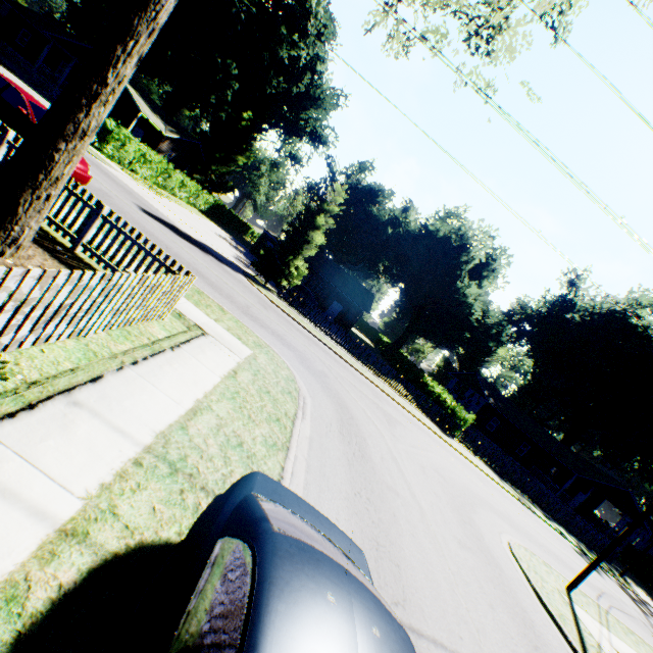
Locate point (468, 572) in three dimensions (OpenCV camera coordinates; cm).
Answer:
(334, 578, 766)

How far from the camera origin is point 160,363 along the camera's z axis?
5895 millimetres

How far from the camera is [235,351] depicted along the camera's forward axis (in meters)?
8.91

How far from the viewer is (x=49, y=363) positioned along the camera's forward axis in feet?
14.0

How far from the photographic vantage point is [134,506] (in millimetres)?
3346

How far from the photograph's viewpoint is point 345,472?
7609 millimetres

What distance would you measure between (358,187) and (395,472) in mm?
53268

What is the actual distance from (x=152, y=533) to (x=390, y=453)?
29.9ft

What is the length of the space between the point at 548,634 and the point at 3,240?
14.1 meters

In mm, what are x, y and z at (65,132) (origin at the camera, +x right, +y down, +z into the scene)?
(-4064, -3030, 5090)

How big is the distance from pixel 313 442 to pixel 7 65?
43701 millimetres

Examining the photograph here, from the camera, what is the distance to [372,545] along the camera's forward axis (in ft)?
19.4

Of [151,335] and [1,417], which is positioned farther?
[151,335]

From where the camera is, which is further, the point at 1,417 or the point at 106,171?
the point at 106,171

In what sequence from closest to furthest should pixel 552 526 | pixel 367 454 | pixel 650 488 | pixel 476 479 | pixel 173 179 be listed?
1. pixel 367 454
2. pixel 476 479
3. pixel 552 526
4. pixel 173 179
5. pixel 650 488

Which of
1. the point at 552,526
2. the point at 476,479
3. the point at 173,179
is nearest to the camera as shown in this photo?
the point at 476,479

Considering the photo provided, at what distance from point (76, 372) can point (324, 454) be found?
5.28 metres

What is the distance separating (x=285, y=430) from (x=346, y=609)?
516 cm

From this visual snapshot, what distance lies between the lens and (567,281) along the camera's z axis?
60.2 metres

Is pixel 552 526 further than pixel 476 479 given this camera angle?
Yes

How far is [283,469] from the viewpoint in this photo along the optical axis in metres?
5.75

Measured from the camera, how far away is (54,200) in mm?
5645

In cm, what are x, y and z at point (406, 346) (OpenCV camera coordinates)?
(1907, 474, 7775)
